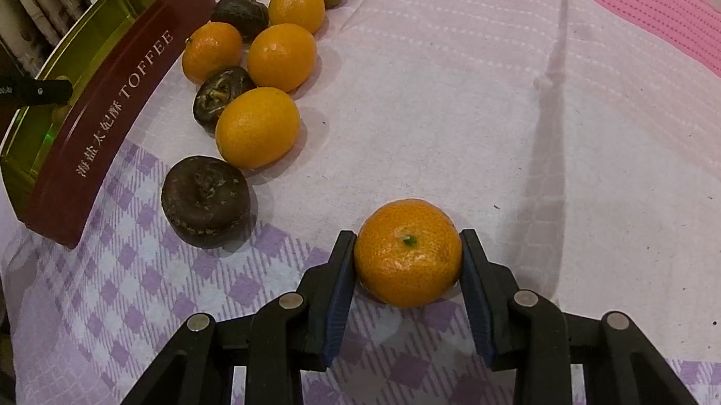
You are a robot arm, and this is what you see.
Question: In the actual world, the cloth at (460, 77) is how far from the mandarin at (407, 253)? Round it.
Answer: Around 4 in, point to point.

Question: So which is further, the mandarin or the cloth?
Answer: The more distant is the cloth.

